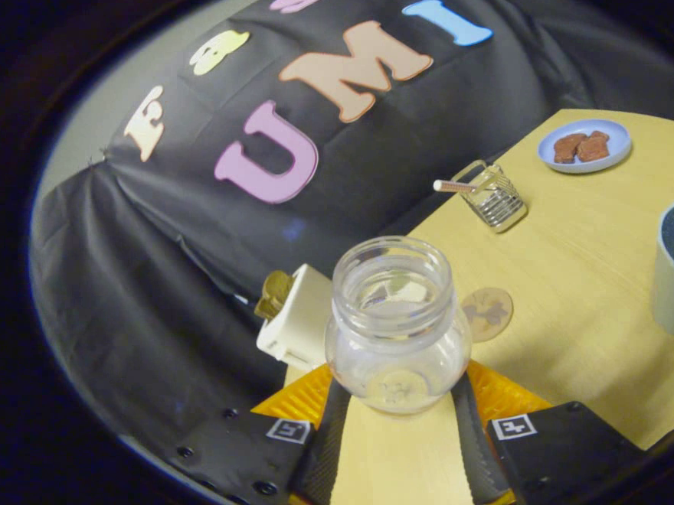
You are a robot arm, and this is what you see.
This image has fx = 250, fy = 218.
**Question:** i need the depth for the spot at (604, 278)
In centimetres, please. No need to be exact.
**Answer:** 14 centimetres

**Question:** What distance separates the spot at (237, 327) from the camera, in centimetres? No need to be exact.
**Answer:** 74 centimetres

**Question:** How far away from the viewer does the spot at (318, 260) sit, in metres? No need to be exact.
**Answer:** 0.77 metres

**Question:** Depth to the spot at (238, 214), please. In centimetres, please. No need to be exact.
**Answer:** 72 centimetres

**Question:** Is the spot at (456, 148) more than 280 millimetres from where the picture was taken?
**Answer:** Yes

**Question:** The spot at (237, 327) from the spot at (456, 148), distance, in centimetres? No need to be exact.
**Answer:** 89 centimetres

